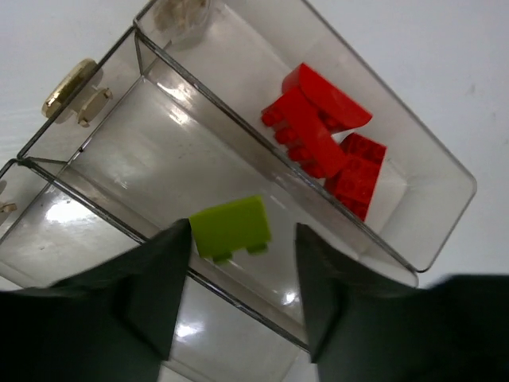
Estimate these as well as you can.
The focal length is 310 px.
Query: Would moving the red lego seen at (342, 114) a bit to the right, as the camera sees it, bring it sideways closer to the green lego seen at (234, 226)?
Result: no
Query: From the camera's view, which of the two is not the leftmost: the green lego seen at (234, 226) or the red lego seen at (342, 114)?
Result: the red lego
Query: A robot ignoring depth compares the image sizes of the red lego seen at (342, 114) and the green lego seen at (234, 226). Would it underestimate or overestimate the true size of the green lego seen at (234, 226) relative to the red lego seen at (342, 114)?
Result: overestimate
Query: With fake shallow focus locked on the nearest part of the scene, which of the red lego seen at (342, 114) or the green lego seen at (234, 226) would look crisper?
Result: the green lego
